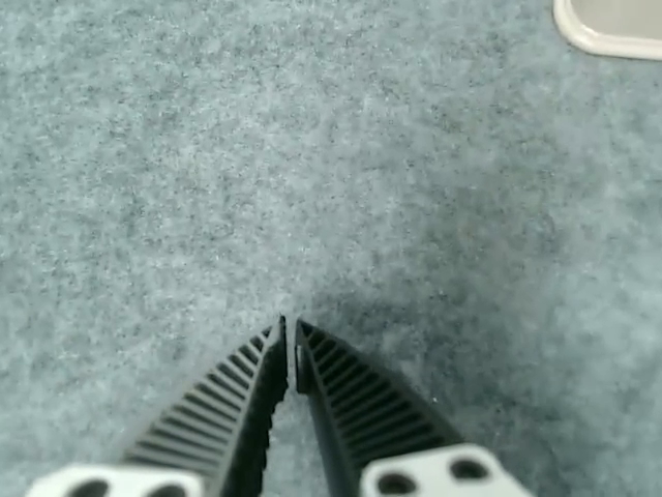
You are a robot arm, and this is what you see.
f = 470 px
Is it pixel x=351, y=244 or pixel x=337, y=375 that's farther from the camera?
Pixel x=351, y=244.
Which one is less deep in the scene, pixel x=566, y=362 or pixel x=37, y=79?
Pixel x=566, y=362.
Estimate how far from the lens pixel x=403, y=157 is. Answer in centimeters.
17.3 cm.
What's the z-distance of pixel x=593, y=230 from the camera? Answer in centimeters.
16.3 cm.
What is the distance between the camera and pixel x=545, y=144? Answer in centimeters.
17.3 cm.
